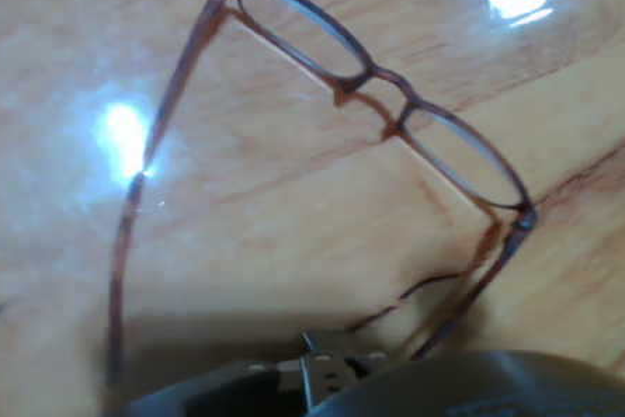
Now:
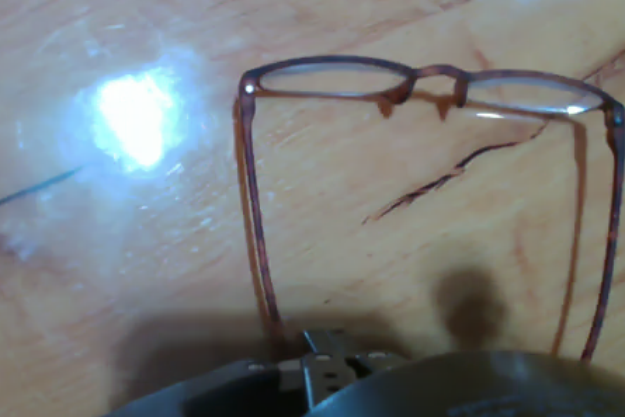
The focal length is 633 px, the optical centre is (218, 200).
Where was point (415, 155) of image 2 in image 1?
[358, 287]
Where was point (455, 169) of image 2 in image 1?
[398, 300]
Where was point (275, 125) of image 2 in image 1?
[216, 257]
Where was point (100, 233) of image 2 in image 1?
[29, 372]
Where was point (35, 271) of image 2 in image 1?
out of view
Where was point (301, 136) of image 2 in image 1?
[242, 268]
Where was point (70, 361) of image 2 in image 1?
out of view
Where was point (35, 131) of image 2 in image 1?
out of view
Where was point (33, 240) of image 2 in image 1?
out of view
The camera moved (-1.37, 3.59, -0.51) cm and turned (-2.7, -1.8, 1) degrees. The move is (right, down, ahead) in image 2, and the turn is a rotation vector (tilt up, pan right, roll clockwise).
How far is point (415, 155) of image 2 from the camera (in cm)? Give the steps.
Same point in image 1: (358, 287)
Lens distortion: small
Without the rotation = (358, 287) rotated by (2.7, 1.8, -1) degrees = (379, 255)
Shift in y = 255 − 155 = 100 px
Pixels from centre = 255 − 200 = 55 px
Depth = (focal length × move down − pixels from centre × move ahead) ÷ shift = (633 × 3.59 − 55 × (-0.51)) ÷ 100 = (2272.47 − (-28.05)) ÷ 100 = 2300.52 ÷ 100 = 23.0 cm
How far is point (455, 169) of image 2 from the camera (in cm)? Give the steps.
Same point in image 1: (398, 300)
Lens distortion: small
Without the rotation = (398, 300) rotated by (2.7, 1.8, -1) degrees = (420, 267)
Shift in y = 267 − 169 = 98 px
Pixels from centre = 267 − 200 = 67 px
Depth = (focal length × move down − pixels from centre × move ahead) ÷ shift = (633 × 3.59 − 67 × (-0.51)) ÷ 98 = (2272.47 − (-34.17)) ÷ 98 = 2306.64 ÷ 98 = 23.5 cm
